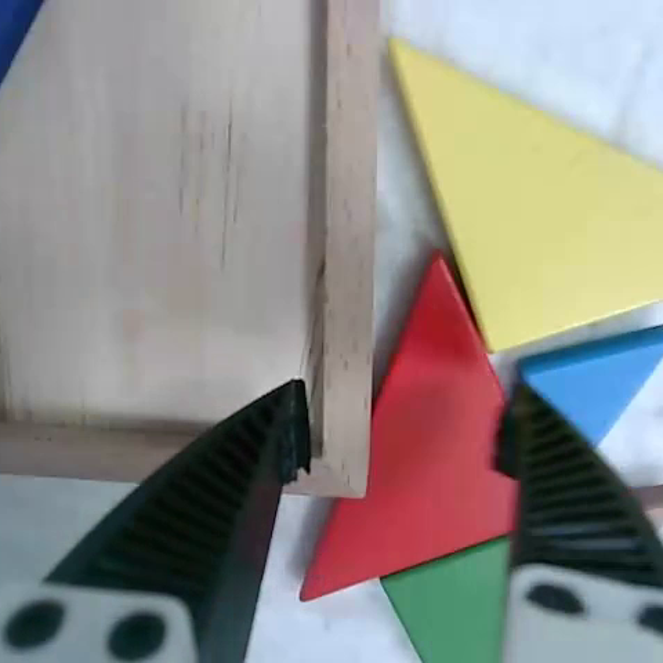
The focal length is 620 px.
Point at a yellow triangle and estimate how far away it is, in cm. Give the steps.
Position in the image: (572, 235)
Edges: (490, 347), (594, 139)
Apparent span = sqrt((594 - 490)^2 + (347 - 139)^2) = 233 px
True span: about 4.7 cm
Depth = focal length * true span / apparent span = 620 * 4.7 / 233 = 12.5 cm
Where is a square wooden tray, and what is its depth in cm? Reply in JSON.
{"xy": [145, 252], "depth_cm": 14.4}
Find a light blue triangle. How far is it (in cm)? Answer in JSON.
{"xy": [594, 379], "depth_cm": 13.6}
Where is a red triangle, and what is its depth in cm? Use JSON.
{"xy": [437, 500], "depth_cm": 14.7}
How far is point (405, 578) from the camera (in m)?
0.152
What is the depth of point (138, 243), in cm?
14.3
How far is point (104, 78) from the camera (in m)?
0.135
